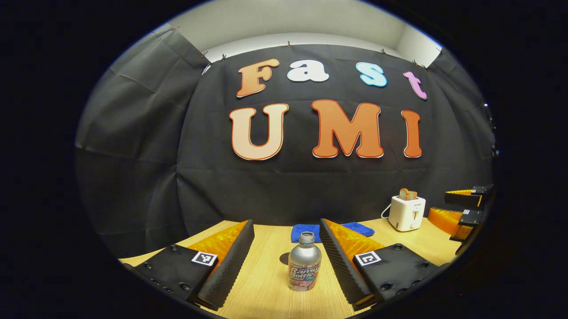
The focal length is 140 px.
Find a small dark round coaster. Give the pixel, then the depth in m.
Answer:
[285, 258], 0.330 m

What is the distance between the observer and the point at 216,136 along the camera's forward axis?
61.0 cm

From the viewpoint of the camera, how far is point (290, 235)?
19.71 inches

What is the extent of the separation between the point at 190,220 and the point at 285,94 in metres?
0.878

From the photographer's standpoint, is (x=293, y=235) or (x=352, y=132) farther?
(x=352, y=132)

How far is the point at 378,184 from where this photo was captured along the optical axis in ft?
1.913

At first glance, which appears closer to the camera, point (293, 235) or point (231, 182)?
point (293, 235)

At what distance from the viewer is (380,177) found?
0.580 meters

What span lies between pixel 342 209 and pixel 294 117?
524 millimetres

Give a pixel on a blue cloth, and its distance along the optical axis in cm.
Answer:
(359, 229), 46.9 cm

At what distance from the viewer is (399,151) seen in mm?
575

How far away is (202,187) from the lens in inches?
23.89

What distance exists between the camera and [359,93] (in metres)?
0.569

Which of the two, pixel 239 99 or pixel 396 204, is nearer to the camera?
pixel 396 204

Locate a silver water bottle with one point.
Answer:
(304,262)

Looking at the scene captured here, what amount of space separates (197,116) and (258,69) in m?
0.432

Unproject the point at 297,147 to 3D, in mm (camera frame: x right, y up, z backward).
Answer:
(55, 70, -587)

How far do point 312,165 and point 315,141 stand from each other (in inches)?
4.40

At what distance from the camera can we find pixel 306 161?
58.8cm

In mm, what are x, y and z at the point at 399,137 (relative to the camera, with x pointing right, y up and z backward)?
(630, 154, -573)

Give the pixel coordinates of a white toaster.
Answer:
(407, 212)
